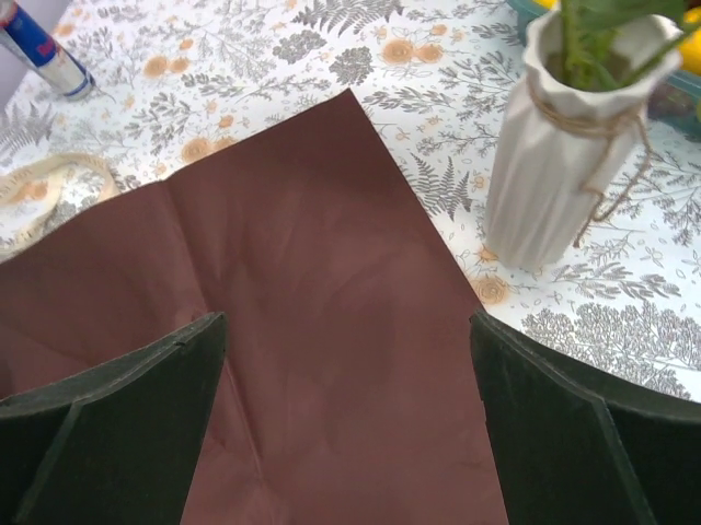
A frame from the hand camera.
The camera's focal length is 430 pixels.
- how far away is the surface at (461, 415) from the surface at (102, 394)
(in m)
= 0.35
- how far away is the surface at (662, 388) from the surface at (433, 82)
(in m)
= 0.39
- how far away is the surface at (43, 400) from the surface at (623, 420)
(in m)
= 0.10
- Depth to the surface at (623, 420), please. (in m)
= 0.06
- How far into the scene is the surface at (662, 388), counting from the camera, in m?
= 0.36
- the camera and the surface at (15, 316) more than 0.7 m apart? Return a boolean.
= false
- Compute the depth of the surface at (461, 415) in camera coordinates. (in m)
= 0.38
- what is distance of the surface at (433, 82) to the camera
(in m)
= 0.51
